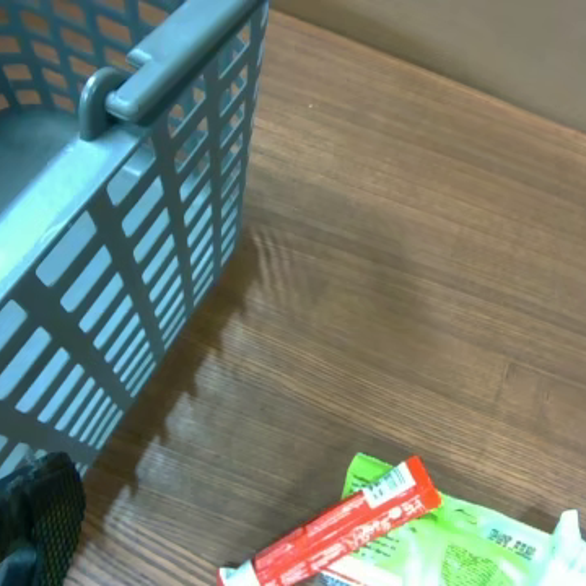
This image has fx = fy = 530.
Prompt: sideways + vertical offset from gripper axis to the red-white packet near (x=399, y=497)
In m, please. Number only. Use signs: + is right and up.
Response: [0.033, -0.193]

Prompt: What is the remaining forward travel for the fingers to reach the red-white packet near (x=399, y=497)? In m, please. Number only.
Response: 0.175

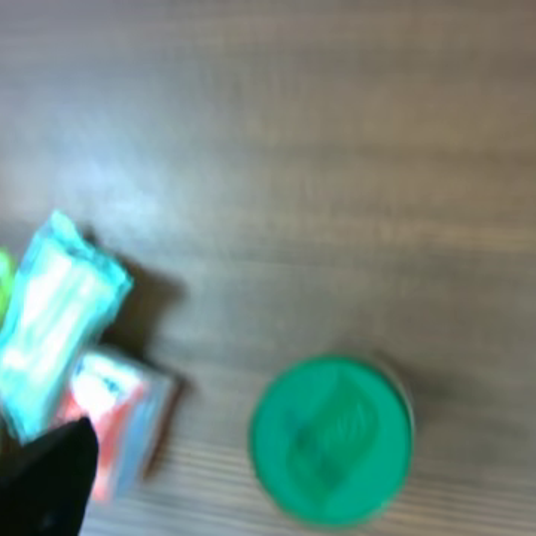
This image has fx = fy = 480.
Prompt: What is the remaining forward travel for the fingers to reach the green-lidded tub near (x=331, y=422)? In m, please. Number only.
Response: 0.071

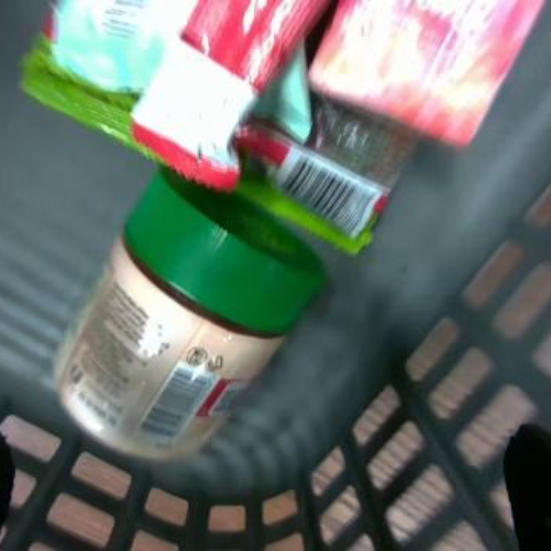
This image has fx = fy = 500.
Prompt: What is the remaining forward travel for the fingers to reach the red wrapper near (x=234, y=48)? In m, please. Number only.
Response: 0.064

